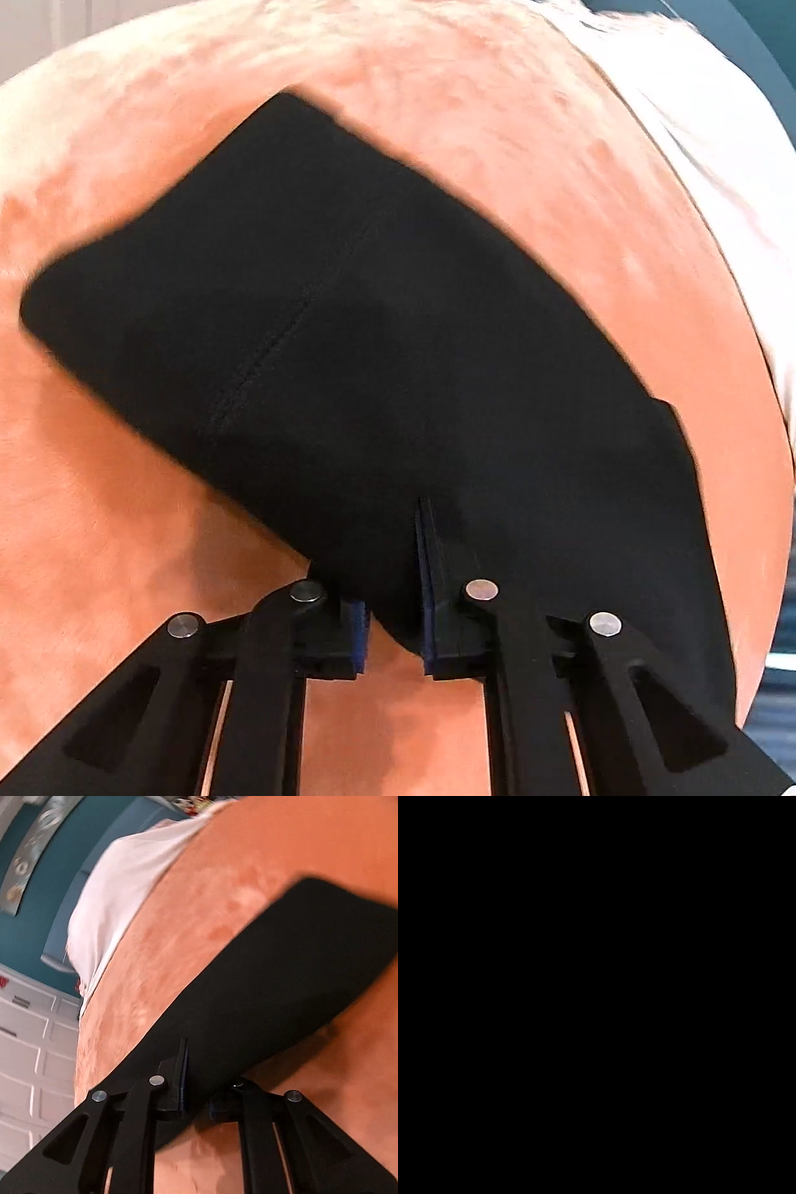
Operator: how far between point (83, 203) and point (205, 289)
Use cm.
Robot: About 7.1 cm apart.
Operator: Find the depth of point (201, 638). Use cm.
Robot: It's roughly 5.9 cm from the lens.
Operator: Give me the range from the camera to point (379, 645). Use cm.
Robot: Looks like 12.2 cm.
Operator: What is the distance between the camera and point (296, 222)? Use cm.
Robot: About 12.6 cm from the camera.
Operator: Roughly how far is point (296, 222) from point (379, 645) in the actual scene? Use cm.
Robot: Close to 15.2 cm.
Operator: Distance of point (290, 490) from the lens? Use cm.
Robot: It's 10.0 cm away.
